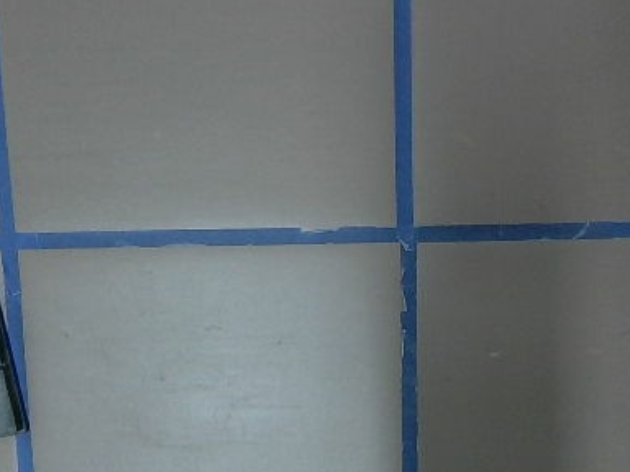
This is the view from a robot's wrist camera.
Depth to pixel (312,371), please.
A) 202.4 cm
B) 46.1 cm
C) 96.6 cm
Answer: B
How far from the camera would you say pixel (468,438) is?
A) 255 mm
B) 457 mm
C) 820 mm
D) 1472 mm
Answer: B
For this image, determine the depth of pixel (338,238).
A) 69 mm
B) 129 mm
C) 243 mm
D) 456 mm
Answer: D
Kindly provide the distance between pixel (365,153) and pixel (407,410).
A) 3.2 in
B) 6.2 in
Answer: B
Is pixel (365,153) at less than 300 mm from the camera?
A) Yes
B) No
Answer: B
